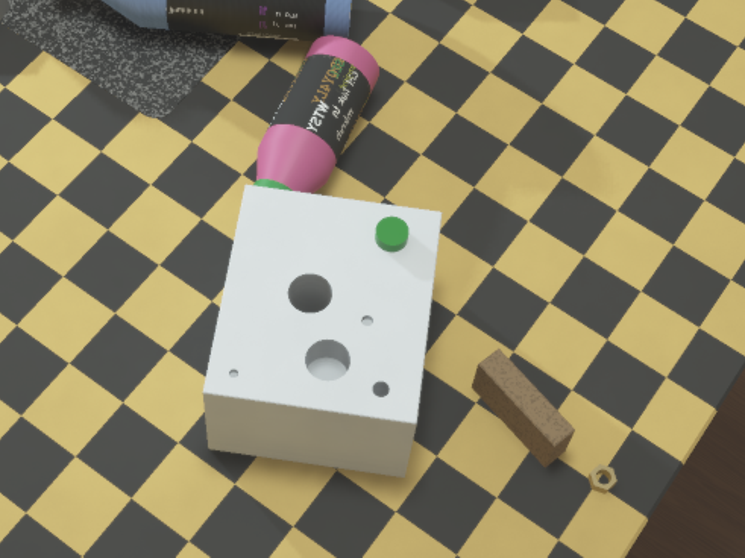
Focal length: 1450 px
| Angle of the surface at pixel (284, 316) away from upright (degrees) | 90 deg |
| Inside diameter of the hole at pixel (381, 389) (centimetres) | 0.9 centimetres |
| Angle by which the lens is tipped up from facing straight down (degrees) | 28 deg |
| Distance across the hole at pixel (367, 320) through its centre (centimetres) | 0.6 centimetres |
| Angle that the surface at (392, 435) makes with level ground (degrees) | 90 deg |
